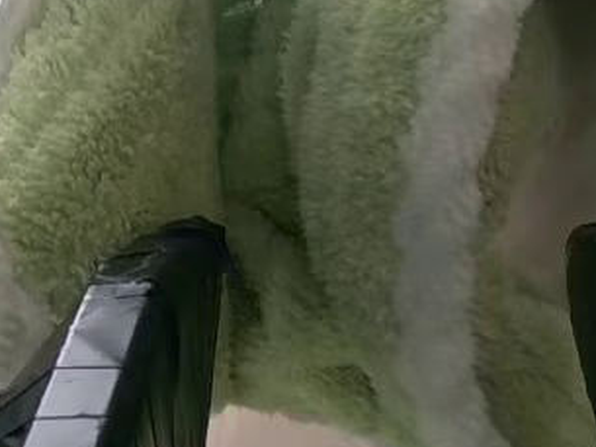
> Distance from camera to the spot at pixel (x=256, y=305): does it exceed 5 cm?
[1] No
[2] Yes
2
> The spot at pixel (x=354, y=75) is how far from the camera?
[1] 12 cm
[2] 6 cm
[3] 17 cm
[4] 8 cm
4
> Find the distance between the spot at pixel (x=280, y=325) and the camera.
[1] 10 cm
[2] 20 cm
[3] 5 cm
1
> Can you tell how far the spot at pixel (x=149, y=227) is from the camera?
[1] 3 cm
[2] 10 cm
[3] 5 cm
[4] 18 cm
2
> What is the distance between the camera and the spot at pixel (x=282, y=209)?
[1] 73 cm
[2] 38 cm
[3] 20 cm
[4] 10 cm
4
